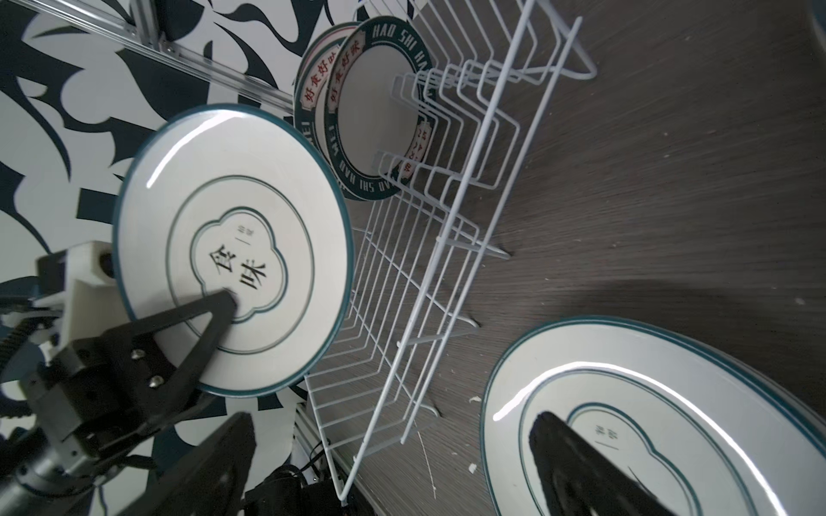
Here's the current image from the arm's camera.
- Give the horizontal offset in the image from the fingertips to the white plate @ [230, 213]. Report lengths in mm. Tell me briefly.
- About 113 millimetres left, I think.
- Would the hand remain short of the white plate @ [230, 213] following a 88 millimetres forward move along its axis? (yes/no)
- Yes.
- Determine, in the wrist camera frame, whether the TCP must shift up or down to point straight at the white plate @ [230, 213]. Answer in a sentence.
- Head up to aim at the white plate @ [230, 213].
